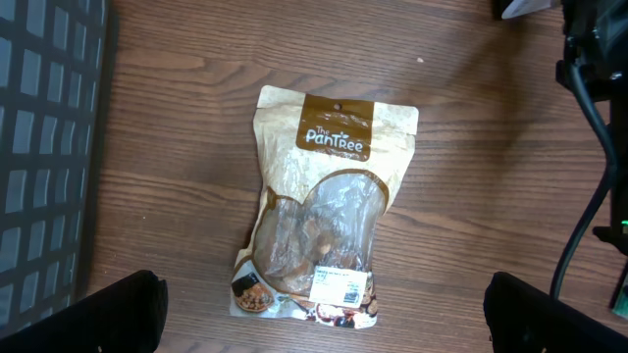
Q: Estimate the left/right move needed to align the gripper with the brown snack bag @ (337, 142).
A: 18 millimeters right.
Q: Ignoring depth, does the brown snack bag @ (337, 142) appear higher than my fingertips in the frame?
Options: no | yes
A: yes
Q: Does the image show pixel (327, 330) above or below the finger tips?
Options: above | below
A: below
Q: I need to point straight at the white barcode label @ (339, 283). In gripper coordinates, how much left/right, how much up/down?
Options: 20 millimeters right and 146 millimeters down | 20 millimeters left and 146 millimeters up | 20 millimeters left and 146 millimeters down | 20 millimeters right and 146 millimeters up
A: 20 millimeters right and 146 millimeters down
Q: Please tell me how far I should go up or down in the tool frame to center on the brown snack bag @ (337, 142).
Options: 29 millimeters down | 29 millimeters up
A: 29 millimeters down
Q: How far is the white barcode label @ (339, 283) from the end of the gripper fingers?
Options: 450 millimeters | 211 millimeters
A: 211 millimeters
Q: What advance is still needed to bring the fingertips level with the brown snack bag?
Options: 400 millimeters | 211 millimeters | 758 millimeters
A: 211 millimeters
